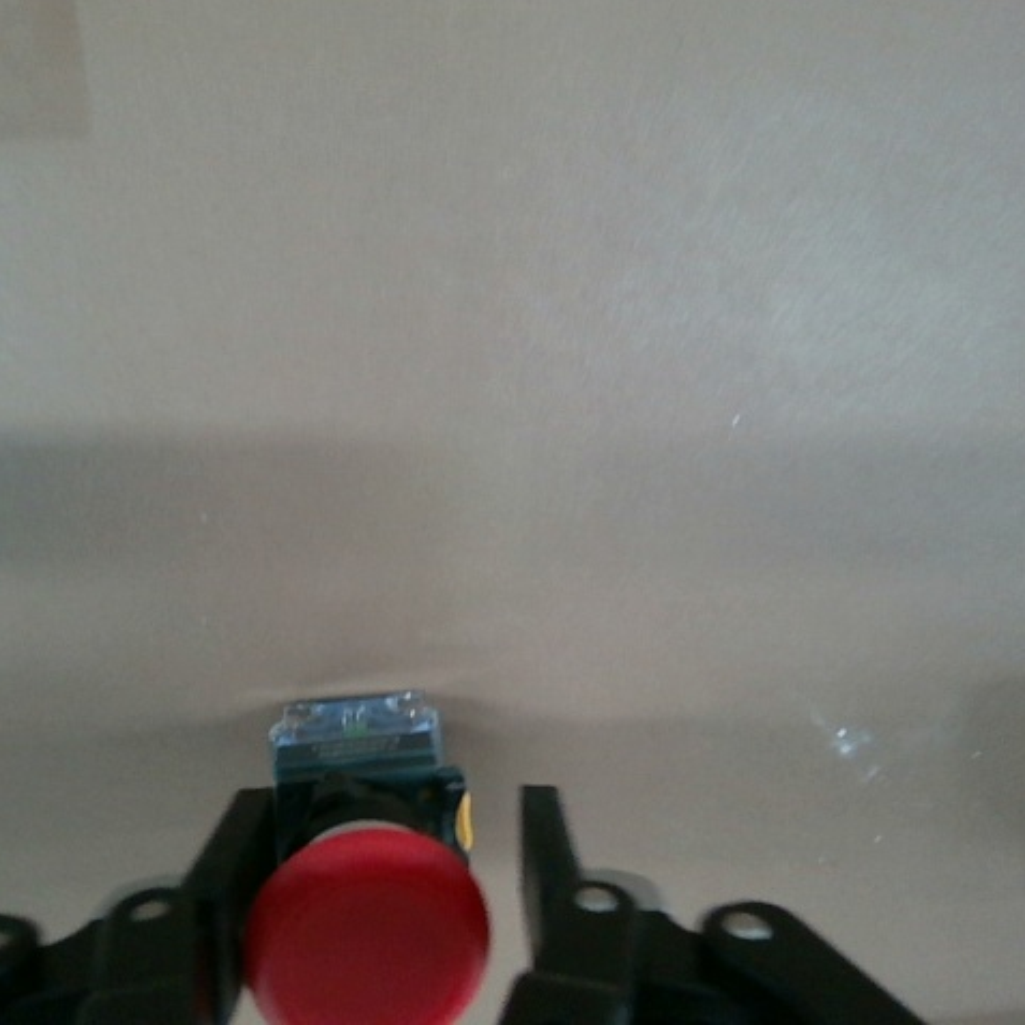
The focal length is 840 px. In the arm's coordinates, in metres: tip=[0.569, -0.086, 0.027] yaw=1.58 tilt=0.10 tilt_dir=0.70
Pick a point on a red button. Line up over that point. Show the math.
Red button: pixel (368, 927)
Where the gripper would land: (399, 833)
Gap right in the image ≈ -0.005 m
Gap up in the image ≈ 0.006 m (measured parallel to the ground, though from here the point appears below the landing spot)
Image right, in the arm's axes = (cos(yaw), sin(yaw)) = (cos(1.58), sin(1.58)) = (-0.009, 1.000)
Image up, in the arm's axes = (-sin(yaw), cos(yaw)) = (-1.000, -0.009)
Move = gap right × image right + gap up × image up = -0.005 × (-0.009, 1.000) + 0.006 × (-1.000, -0.009) = (-0.006, -0.005) m
Goal = tip + move = (0.569, -0.086) + (-0.006, -0.005) = (0.563, -0.091) m
Length of the move = √((-0.006)² + (-0.005)²) = 0.008 m
Lined up before moving (within 0.02 m)? 0.008 < 0.02, so yes
